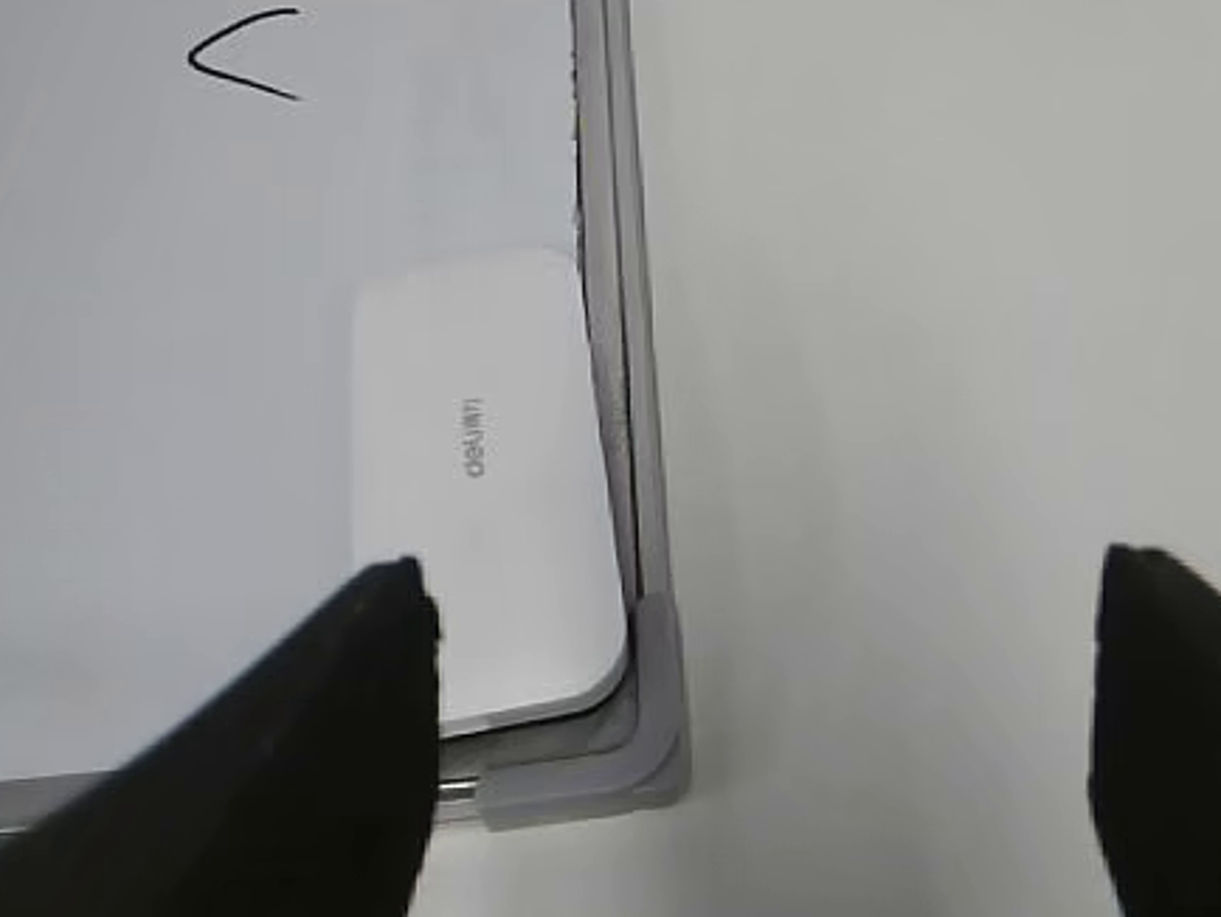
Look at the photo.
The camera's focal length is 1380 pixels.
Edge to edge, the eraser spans 6.1 cm.
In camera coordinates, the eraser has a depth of 34.1 cm.
